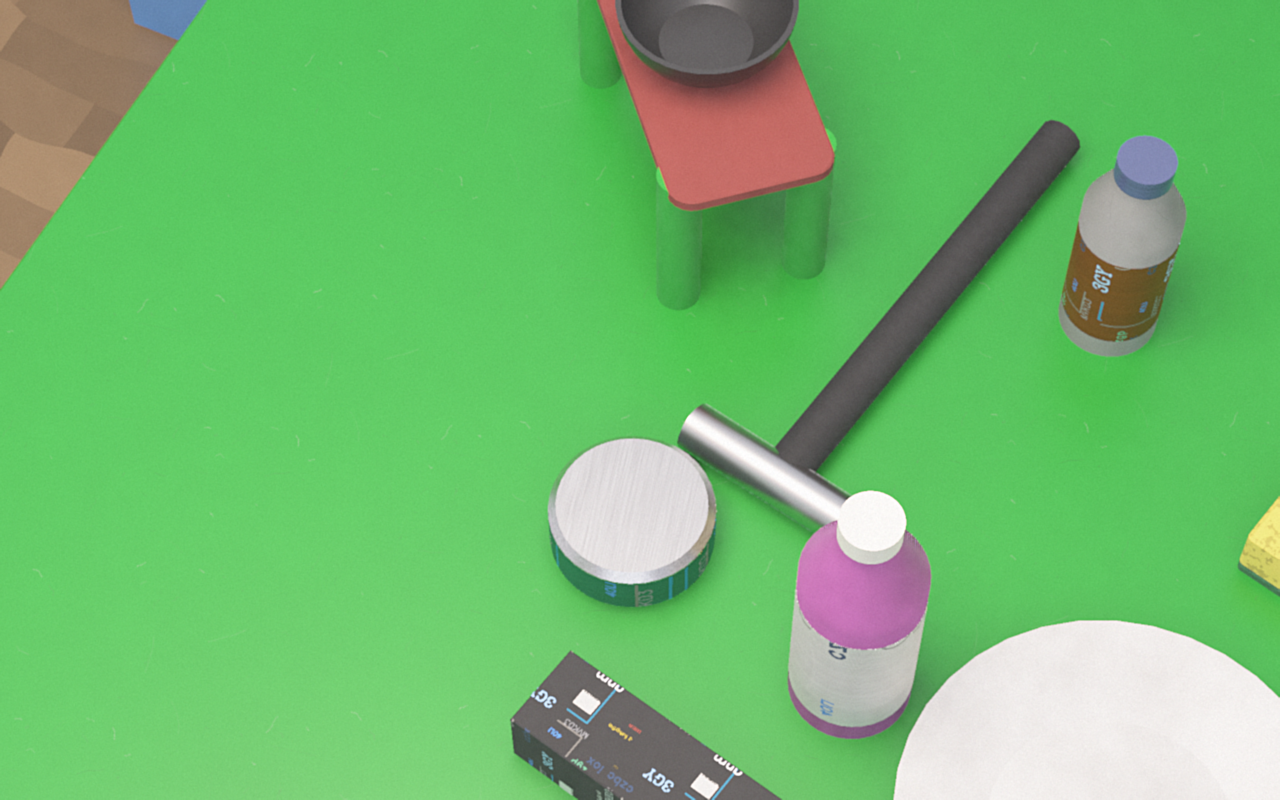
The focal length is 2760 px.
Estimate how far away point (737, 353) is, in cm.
147.8
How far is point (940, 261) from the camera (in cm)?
147.8
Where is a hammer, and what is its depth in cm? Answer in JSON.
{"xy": [878, 353], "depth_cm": 144.8}
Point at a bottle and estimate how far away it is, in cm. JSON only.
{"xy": [1124, 251], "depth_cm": 139.2}
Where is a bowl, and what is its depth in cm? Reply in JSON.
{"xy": [707, 37], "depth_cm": 144.5}
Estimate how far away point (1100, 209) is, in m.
1.391
